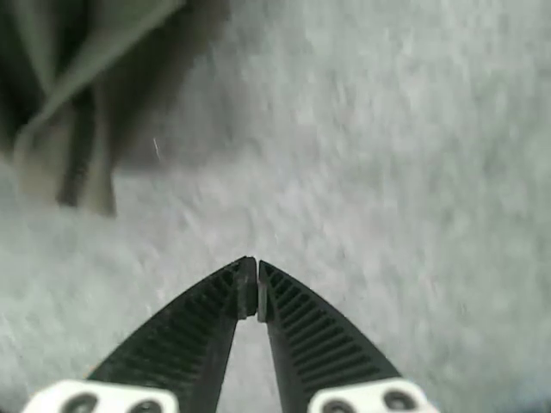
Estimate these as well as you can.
[INFO] closer to viewer the point at (530, 177) vs the point at (396, 398): The point at (396, 398).
[INFO] range the point at (34, 212) to the point at (396, 398): 190 millimeters.
[INFO] the point at (250, 75) z-depth: 172 millimeters.
[INFO] the point at (530, 177) → the point at (454, 170) length: 39 millimeters.
